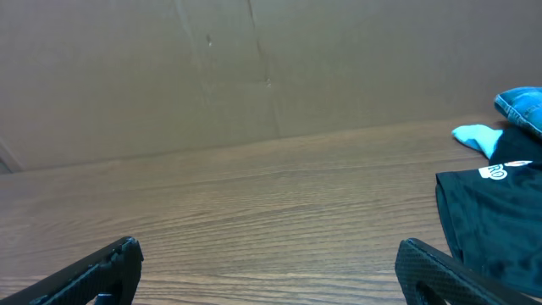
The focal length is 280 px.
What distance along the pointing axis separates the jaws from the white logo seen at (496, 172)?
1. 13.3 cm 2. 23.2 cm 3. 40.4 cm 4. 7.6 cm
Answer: 2
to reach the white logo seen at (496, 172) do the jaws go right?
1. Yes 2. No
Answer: 1
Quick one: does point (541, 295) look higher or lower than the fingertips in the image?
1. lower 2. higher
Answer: 1
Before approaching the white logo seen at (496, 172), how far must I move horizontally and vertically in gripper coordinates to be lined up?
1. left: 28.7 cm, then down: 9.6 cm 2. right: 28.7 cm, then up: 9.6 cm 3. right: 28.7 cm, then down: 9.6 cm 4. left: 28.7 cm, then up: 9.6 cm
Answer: 3
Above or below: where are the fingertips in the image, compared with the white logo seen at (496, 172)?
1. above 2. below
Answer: 2
